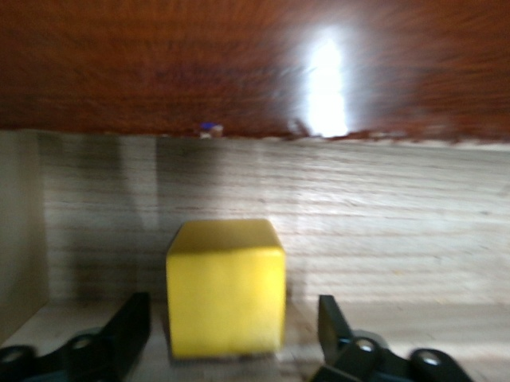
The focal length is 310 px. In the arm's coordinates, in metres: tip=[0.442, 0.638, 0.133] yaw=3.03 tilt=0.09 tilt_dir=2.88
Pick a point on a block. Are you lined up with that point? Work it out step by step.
Block: at (225, 286)
Spot straight below the gripper: (236, 304)
Offset right in the picture ≈ -0.005 m
Offset up in the picture ≈ 0.025 m
Picture right, in the arm's axes = (cos(yaw), sin(yaw)) = (cos(3.03), sin(3.03)) = (-0.994, 0.111)
Picture up, in the arm's axes = (-sin(yaw), cos(yaw)) = (-0.111, -0.994)
Move = offset right × picture right + offset up × picture up = -0.005 × (-0.994, 0.111) + 0.025 × (-0.111, -0.994) = (0.002, -0.025) m
Target = tip + move = (0.442, 0.638) + (0.002, -0.025) = (0.444, 0.613) m
Distance to move = √(0.002² + (-0.025)²) = 0.025 m
Lined up (within 0.02 m)? 0.025 ≥ 0.02, so no
